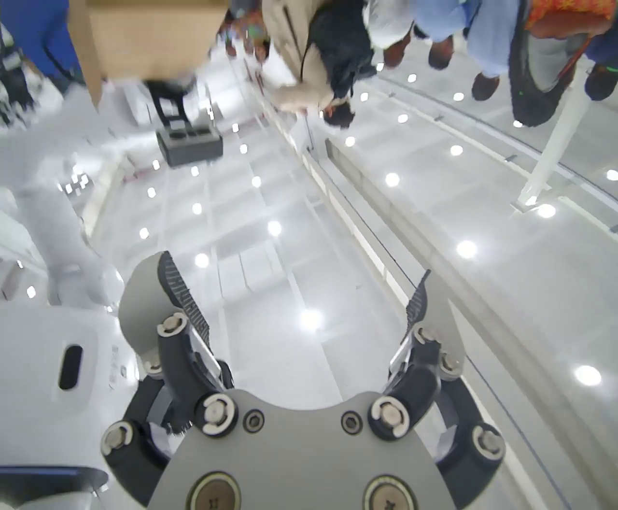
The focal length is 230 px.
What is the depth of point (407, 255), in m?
4.557
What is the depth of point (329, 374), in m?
4.631
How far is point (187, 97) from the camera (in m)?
0.259
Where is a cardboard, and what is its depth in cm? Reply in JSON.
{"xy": [155, 39], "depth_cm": 14.6}
